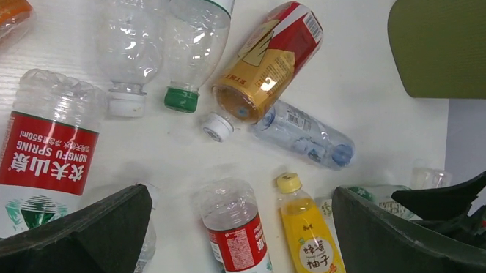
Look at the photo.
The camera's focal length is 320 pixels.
**If a rail moved the gripper sideways until it reached the bottle near [37, 183], would it carry the gripper right or left in the camera image?**
Left.

**Scanning the image like a line of Arabic text, which would you come to first, the yellow cap near [289, 183] or the bottle near [37, 183]?**
The yellow cap.

**A box must be placed so both the green cap near [179, 100] and the yellow cap near [289, 183] are to its left in the image. Which one should it sit just beside, the yellow cap near [289, 183] or the green cap near [179, 100]?**
The yellow cap.

**Leaving out the nearer of the yellow cap near [289, 183] and the bottle near [37, 183] to the camera, is the bottle near [37, 183] the one left?**
No.

